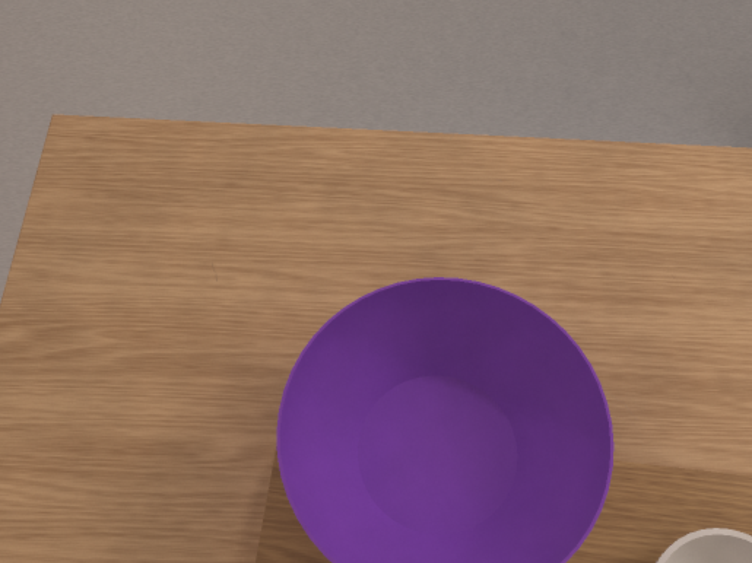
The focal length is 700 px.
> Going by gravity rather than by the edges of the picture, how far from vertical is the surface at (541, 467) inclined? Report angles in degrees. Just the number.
44
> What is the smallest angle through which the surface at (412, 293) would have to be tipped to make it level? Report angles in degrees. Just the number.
71
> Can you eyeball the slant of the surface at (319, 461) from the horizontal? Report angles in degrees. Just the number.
51
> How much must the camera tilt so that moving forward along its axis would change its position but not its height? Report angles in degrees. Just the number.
64
